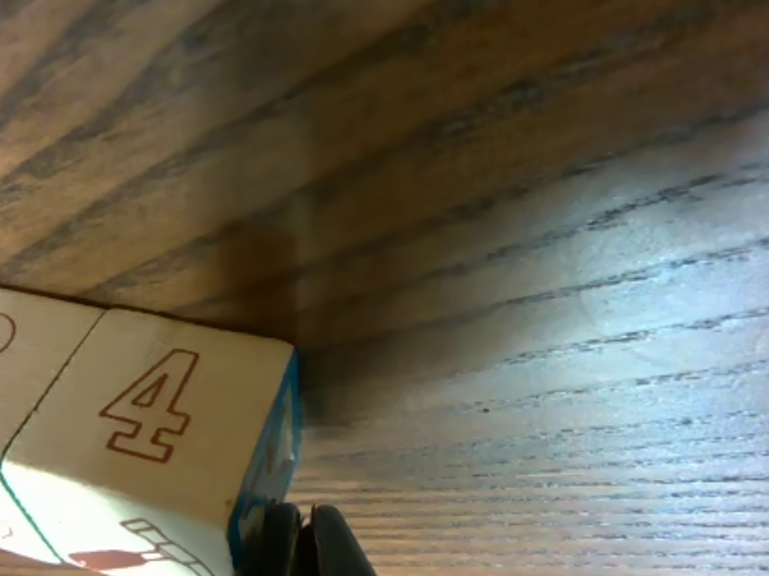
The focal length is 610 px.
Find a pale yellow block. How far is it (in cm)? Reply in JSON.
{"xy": [130, 454], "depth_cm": 7.7}
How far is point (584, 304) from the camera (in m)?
0.07
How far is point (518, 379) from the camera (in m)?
0.08
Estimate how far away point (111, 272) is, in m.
0.09
